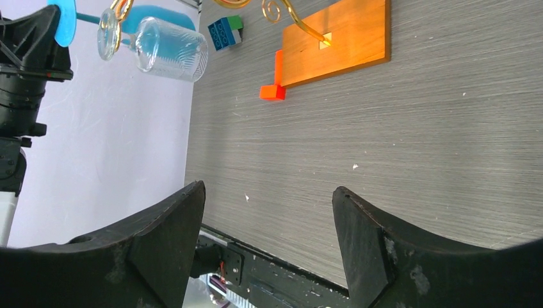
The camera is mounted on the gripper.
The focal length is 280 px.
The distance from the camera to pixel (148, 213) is 94 mm.
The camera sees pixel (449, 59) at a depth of 348 mm.
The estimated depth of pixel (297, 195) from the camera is 519 mm.
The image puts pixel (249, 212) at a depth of 620 mm.
